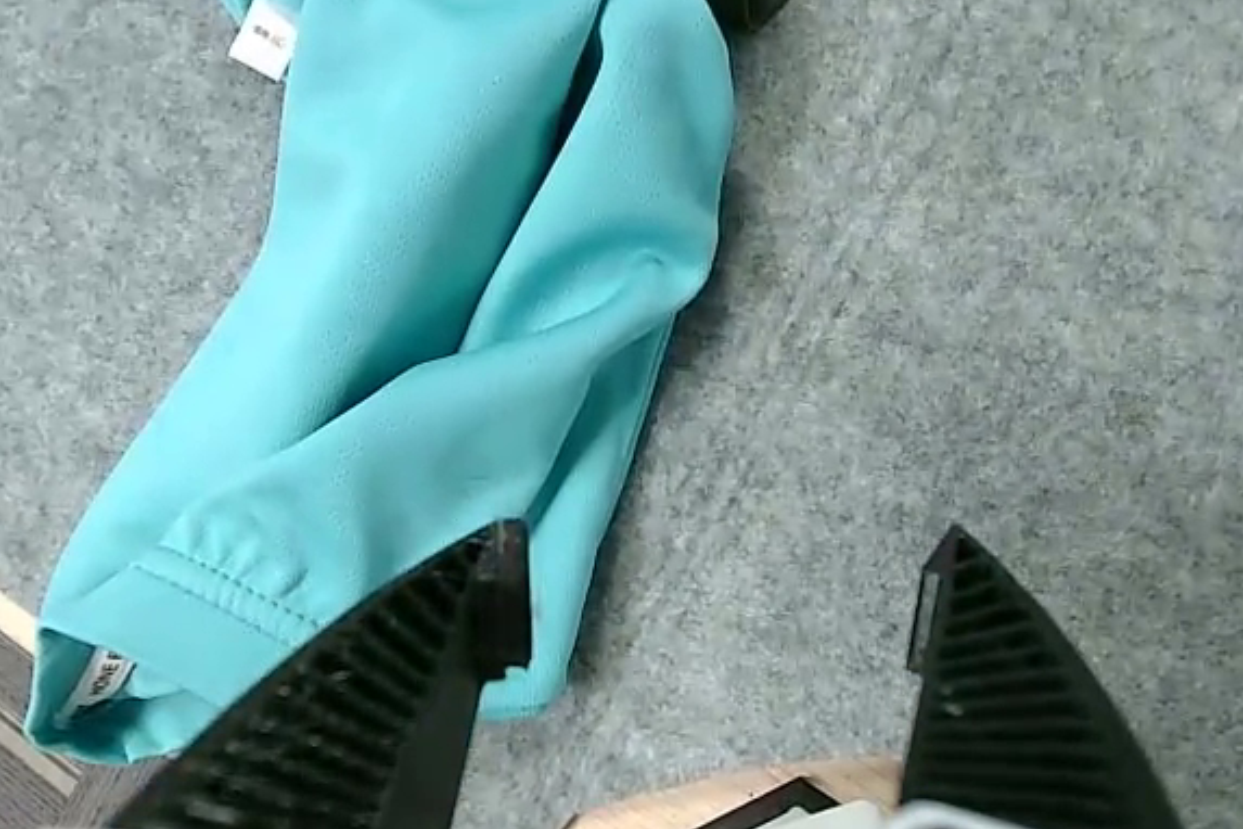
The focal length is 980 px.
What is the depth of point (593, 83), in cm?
20.9
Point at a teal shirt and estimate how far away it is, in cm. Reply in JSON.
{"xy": [428, 365], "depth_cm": 21.2}
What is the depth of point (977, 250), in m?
0.236
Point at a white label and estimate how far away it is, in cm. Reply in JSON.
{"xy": [265, 42], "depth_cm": 22.9}
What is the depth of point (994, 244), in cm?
23.5
